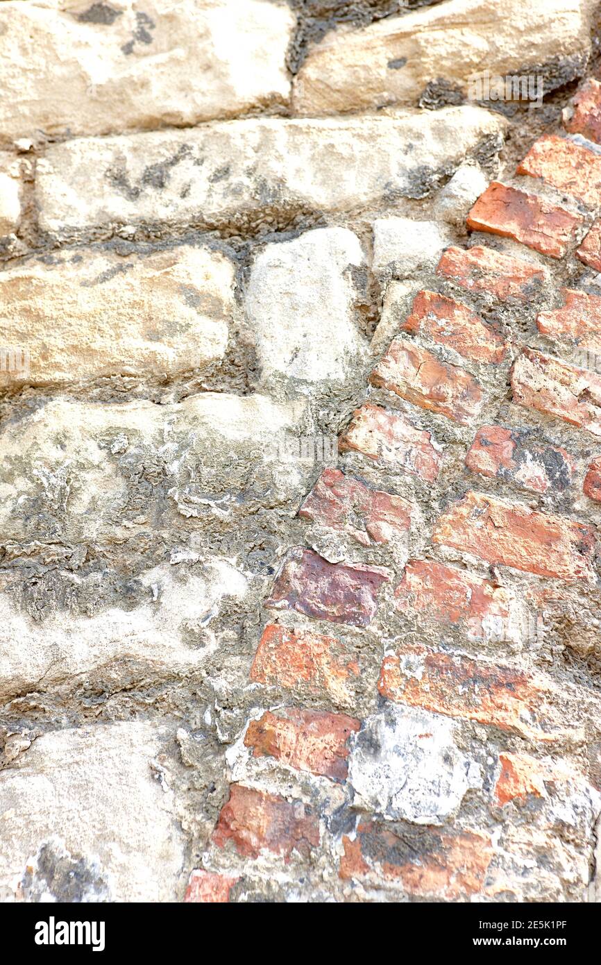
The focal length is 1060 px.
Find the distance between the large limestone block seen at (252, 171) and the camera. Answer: The large limestone block seen at (252, 171) sits 132 cm from the camera.
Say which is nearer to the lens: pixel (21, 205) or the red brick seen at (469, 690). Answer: Depth-wise, of pixel (21, 205) and the red brick seen at (469, 690), the nearer is the red brick seen at (469, 690).
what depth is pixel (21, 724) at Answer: The estimated depth of pixel (21, 724) from the camera is 110 cm.
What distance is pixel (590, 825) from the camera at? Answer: Looking through the camera, pixel (590, 825) is about 101 cm away.
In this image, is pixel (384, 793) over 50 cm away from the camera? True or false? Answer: true
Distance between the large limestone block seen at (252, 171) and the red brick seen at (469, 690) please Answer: Straight-line distance, the large limestone block seen at (252, 171) to the red brick seen at (469, 690): 69 cm.
